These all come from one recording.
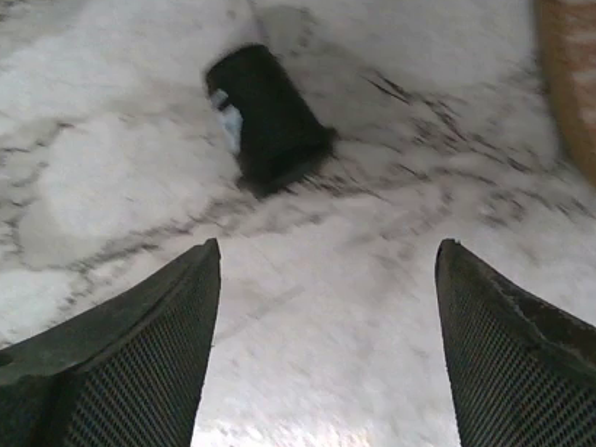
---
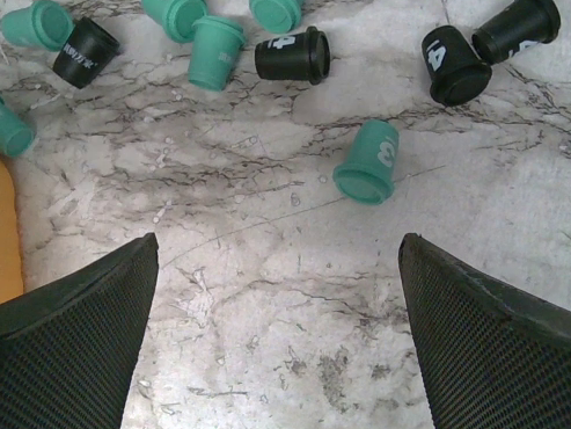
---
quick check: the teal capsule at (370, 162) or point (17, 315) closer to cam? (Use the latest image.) Point (17, 315)
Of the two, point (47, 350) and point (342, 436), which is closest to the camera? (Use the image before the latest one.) Point (47, 350)
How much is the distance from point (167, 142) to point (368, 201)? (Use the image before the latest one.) 74 mm
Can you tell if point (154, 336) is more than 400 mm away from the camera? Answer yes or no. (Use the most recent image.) No
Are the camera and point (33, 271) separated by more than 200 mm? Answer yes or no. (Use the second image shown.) Yes
